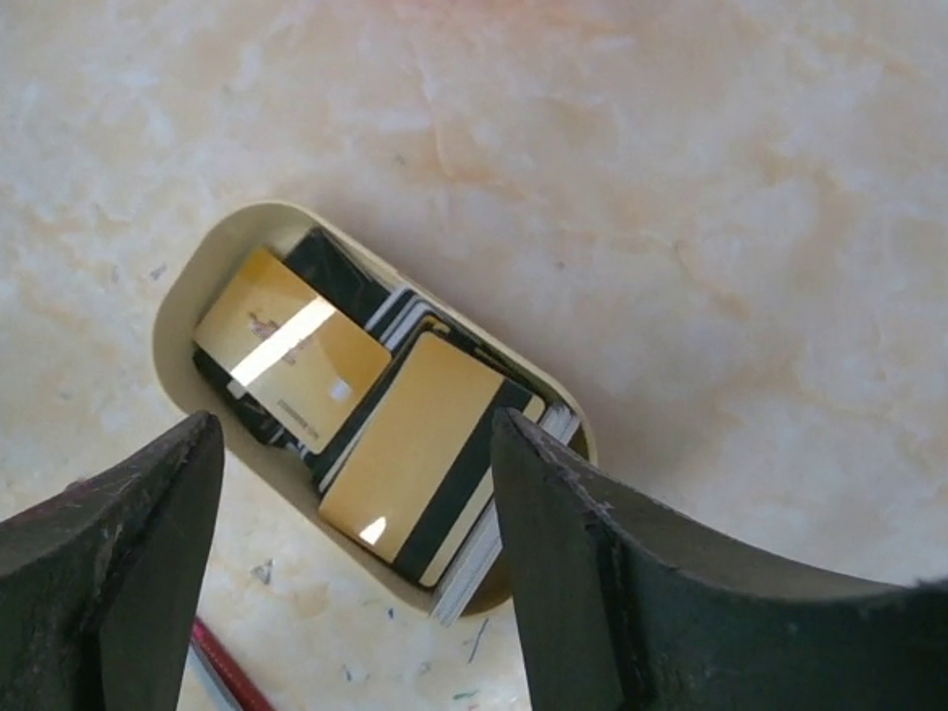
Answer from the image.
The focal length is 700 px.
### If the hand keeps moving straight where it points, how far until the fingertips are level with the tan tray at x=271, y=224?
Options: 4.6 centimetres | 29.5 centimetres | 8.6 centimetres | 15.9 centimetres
15.9 centimetres

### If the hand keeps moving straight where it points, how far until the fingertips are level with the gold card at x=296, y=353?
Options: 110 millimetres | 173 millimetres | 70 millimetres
110 millimetres

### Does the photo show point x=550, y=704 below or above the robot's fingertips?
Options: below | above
below

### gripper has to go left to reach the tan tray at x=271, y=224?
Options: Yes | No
Yes

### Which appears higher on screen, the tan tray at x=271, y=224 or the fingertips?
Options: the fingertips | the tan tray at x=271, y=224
the tan tray at x=271, y=224

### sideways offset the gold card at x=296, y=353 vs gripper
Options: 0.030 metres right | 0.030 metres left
0.030 metres left

